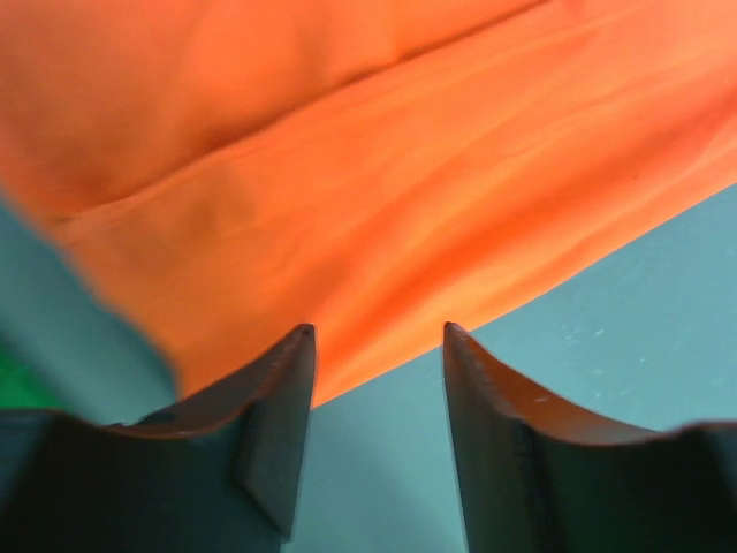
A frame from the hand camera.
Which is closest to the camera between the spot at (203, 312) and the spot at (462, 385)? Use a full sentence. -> Looking at the spot at (203, 312) and the spot at (462, 385), the camera sits closer to the spot at (462, 385).
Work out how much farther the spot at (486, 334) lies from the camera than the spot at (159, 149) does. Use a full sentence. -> The spot at (486, 334) is farther from the camera than the spot at (159, 149) by 0.063 m.
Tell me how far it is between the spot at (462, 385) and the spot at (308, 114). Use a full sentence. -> Measured in 3D, the distance from the spot at (462, 385) to the spot at (308, 114) is 0.111 m.
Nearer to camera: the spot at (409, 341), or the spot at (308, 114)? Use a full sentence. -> When the spot at (409, 341) and the spot at (308, 114) are compared by distance to the camera, the closer is the spot at (308, 114).
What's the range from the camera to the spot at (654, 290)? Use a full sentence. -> Measured from the camera, the spot at (654, 290) is 0.235 m away.
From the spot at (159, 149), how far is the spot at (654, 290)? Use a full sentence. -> The spot at (654, 290) lies at a distance from the spot at (159, 149) of about 0.244 m.
